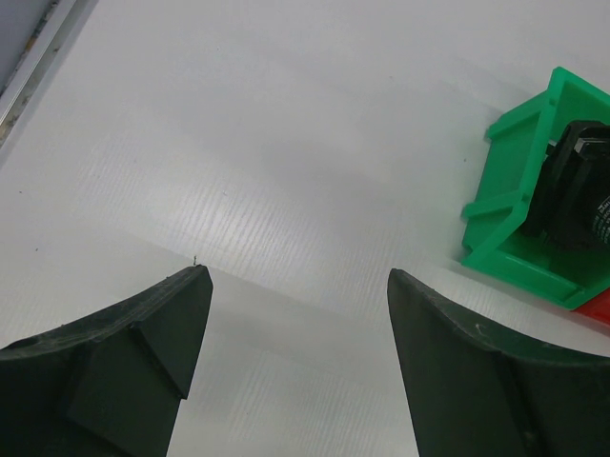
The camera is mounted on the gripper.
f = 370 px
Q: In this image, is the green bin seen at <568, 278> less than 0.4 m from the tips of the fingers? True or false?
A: true
